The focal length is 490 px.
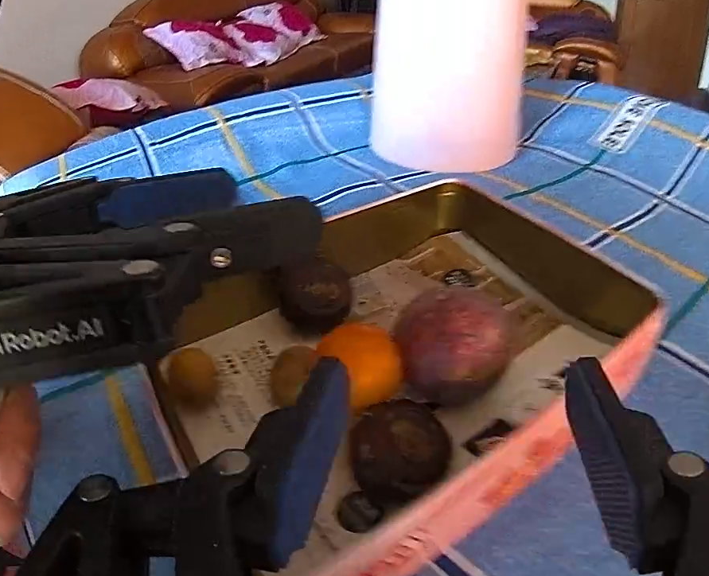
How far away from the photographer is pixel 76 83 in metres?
1.27

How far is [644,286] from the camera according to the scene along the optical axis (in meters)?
0.19

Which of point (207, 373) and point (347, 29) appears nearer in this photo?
point (207, 373)

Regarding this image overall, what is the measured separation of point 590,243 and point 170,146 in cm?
35.2

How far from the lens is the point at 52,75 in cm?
202.6

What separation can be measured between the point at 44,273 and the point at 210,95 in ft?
6.67

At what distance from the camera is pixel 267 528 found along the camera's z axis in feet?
0.23

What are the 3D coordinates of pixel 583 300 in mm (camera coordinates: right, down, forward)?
(115, 8, 229)

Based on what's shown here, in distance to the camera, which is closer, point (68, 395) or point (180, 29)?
point (68, 395)

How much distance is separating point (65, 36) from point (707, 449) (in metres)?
2.85

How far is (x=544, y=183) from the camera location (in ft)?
1.21

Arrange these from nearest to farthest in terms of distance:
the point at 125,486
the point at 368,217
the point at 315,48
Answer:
the point at 125,486 < the point at 368,217 < the point at 315,48

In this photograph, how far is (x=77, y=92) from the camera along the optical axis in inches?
48.22

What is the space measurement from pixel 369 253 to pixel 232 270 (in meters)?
0.16

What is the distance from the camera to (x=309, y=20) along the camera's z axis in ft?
9.88

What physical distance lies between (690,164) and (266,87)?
214.6cm

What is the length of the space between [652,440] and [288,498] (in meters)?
0.07

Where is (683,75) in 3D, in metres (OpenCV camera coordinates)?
(2.820, -1.854, 3.263)

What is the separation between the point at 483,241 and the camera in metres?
0.28

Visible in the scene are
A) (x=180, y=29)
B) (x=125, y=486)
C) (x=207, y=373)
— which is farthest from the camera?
(x=180, y=29)

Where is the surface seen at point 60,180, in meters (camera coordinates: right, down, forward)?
(-0.261, -0.083, 0.363)

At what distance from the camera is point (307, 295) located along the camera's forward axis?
0.24 m

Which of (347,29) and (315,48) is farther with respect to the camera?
(347,29)
